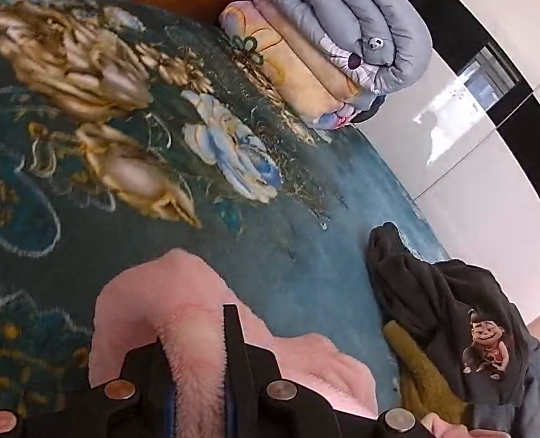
[INFO] viewer distance to point (x=331, y=14): 753 mm.
[INFO] point (x=330, y=129)/point (x=430, y=18) farther from lens: Point (x=430, y=18).
[INFO] point (x=260, y=369) z-depth: 93 mm.
[INFO] point (x=433, y=4) ↔ point (x=331, y=14) distance: 1175 mm.
[INFO] point (x=433, y=4) depth from viewpoint: 1530 mm.
[INFO] point (x=329, y=422) observed depth: 73 mm.
[INFO] estimated 3D distance, point (x=500, y=262) to point (x=329, y=422): 2109 mm.
[INFO] point (x=500, y=262) observed depth: 1780 mm.
